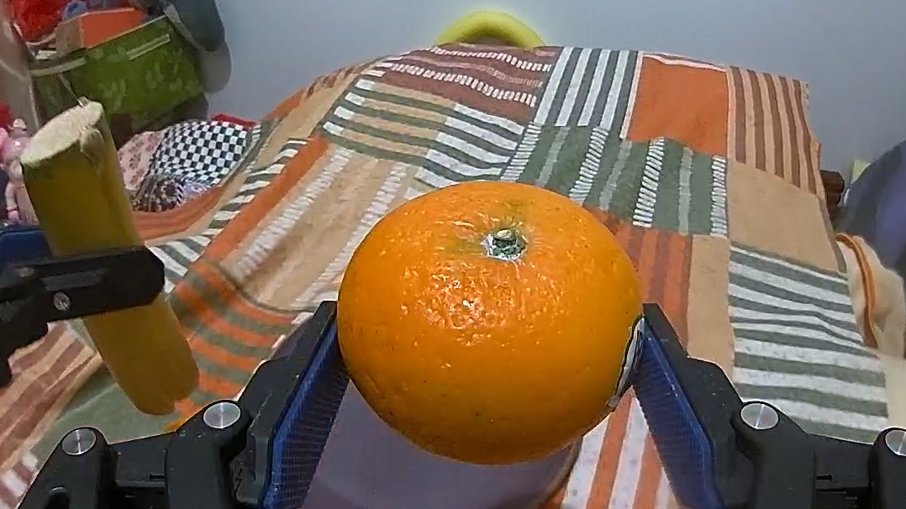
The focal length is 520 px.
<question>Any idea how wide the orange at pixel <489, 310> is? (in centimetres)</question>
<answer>around 5.7 centimetres</answer>
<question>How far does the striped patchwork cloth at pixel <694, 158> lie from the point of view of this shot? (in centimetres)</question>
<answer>around 49.9 centimetres</answer>
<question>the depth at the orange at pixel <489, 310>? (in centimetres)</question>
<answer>around 8.4 centimetres</answer>
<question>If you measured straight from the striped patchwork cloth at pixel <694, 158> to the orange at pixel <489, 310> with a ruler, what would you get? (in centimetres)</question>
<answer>around 46.8 centimetres</answer>
